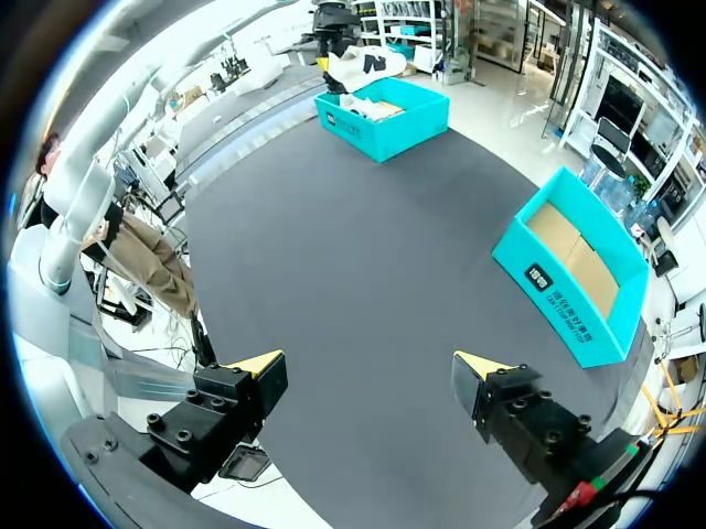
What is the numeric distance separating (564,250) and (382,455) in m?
0.623

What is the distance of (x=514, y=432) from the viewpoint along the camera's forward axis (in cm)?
4.8

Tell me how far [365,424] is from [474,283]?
13.95 inches

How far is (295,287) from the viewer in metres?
0.497

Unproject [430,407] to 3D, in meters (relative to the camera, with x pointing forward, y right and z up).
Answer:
(0.363, 0.110, -0.250)

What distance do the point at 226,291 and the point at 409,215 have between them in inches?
19.79

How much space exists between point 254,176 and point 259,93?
1.182m

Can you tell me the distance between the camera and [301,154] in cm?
69.9

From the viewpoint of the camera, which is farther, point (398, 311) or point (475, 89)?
point (475, 89)

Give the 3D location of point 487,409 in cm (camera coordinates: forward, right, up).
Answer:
(7.1, 4.5, -5.4)

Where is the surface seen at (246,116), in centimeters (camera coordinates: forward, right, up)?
(101.0, -74.4, 92.8)

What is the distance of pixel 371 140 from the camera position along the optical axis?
0.569 metres

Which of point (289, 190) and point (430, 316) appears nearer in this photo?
point (430, 316)

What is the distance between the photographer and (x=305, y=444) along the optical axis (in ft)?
1.163

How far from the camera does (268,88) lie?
3.941 feet

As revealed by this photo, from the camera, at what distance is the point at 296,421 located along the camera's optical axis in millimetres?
377

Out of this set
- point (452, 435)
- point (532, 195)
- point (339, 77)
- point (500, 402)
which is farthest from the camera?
point (532, 195)

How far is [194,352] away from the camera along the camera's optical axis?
0.721 metres

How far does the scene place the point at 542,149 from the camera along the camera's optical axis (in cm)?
165.2

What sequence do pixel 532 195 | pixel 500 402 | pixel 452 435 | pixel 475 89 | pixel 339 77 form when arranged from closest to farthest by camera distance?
pixel 500 402
pixel 452 435
pixel 339 77
pixel 532 195
pixel 475 89

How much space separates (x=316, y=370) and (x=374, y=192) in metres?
0.448

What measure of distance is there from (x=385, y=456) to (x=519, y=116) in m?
3.283

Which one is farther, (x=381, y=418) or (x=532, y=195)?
(x=532, y=195)
